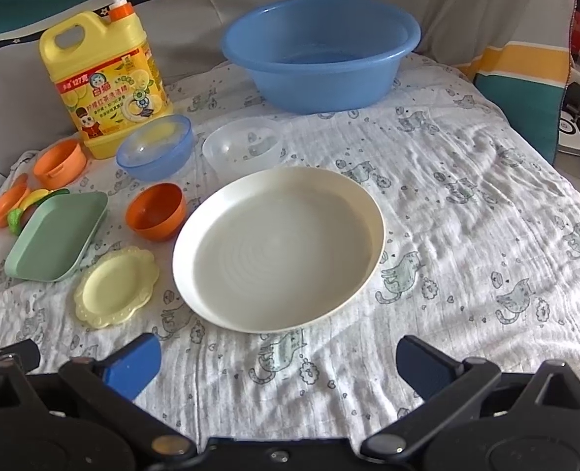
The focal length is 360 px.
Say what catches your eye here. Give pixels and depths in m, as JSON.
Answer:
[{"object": "large white round plate", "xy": [278, 247], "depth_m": 0.334}, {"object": "big blue basin", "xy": [320, 50], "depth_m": 0.573}]

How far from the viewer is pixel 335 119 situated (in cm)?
45.3

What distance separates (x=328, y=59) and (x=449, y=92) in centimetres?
21.0

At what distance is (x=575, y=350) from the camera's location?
0.208m

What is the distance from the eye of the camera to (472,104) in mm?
447

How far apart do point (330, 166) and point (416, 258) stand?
15.2 cm

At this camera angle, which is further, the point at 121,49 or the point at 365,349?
the point at 121,49

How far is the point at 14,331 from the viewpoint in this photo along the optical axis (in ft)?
1.048

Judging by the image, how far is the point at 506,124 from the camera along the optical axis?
0.423 meters

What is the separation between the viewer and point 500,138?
1.280ft

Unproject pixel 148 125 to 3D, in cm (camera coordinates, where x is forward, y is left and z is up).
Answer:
(45.7, 19.1, 15.1)

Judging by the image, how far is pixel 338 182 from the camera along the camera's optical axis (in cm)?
35.8

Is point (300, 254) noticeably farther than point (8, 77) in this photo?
No

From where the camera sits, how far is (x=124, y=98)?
447 millimetres

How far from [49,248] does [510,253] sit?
0.513 meters

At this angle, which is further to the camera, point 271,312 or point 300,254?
point 300,254

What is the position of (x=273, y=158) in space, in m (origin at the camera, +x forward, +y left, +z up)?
(0.426, 0.018, 0.091)

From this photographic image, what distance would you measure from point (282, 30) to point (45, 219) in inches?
18.63
